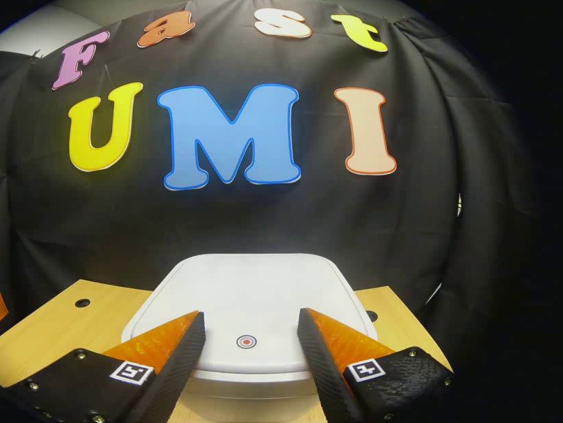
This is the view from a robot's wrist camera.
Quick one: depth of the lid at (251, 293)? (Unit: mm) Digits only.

196

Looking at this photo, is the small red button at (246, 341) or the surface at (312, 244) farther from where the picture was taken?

surface at (312, 244)

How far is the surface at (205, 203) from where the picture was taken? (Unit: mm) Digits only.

505

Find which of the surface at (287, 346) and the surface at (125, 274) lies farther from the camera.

surface at (125, 274)

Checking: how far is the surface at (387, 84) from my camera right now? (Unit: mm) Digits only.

533

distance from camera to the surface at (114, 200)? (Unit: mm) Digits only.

462

